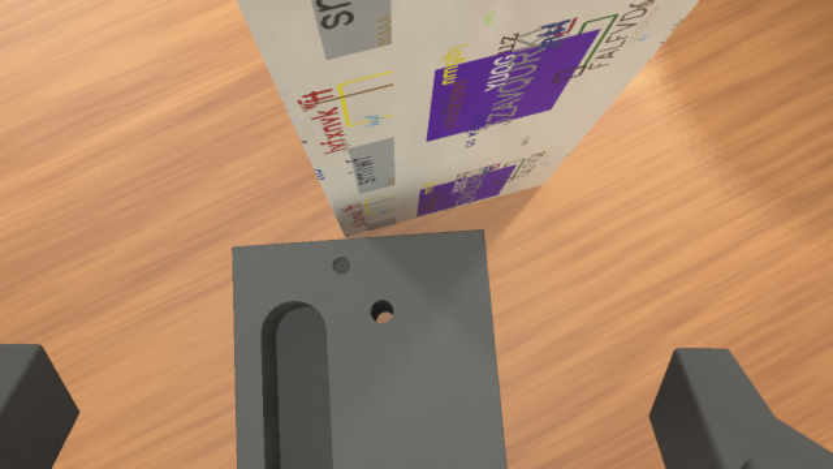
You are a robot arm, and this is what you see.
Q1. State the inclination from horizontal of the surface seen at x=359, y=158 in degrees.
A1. 90°

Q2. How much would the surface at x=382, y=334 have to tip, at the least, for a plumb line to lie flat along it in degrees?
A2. 90°

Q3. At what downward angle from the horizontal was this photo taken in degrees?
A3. 79°

